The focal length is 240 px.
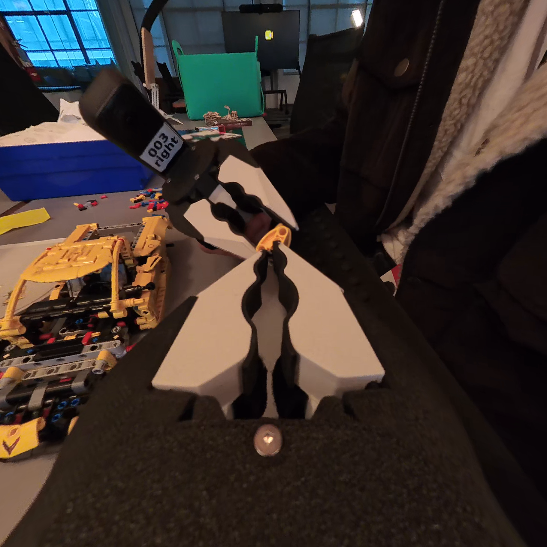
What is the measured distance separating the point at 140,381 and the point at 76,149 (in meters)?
0.573

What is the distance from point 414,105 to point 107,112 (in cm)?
24.8

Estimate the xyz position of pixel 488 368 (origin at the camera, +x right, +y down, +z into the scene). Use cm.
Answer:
(18.2, 8.0, 20.5)

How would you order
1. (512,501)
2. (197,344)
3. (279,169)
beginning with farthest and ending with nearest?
(279,169), (512,501), (197,344)

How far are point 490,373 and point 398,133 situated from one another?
23.5cm

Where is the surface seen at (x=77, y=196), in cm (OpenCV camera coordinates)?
(-41.8, -16.4, 51.4)

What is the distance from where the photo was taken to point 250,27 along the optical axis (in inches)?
187.79

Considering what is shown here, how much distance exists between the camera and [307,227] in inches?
13.03

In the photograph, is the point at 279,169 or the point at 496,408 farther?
the point at 279,169

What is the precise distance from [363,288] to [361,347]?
0.555ft

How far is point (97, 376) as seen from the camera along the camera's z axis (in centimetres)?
18.5

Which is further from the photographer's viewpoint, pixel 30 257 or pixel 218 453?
pixel 30 257

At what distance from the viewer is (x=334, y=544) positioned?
0.125 feet

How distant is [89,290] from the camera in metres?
0.227

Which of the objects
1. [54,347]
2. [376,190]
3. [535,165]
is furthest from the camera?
[376,190]

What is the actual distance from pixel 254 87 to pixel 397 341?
149.5cm

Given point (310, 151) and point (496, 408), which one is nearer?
point (496, 408)

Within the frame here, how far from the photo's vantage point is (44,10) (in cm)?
429.5

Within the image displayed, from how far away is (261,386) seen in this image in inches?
7.47

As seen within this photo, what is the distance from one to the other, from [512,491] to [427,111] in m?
0.264

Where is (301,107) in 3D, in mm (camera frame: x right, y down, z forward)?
(151, -890, 1284)

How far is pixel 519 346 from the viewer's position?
0.189m

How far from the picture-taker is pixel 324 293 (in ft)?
0.316
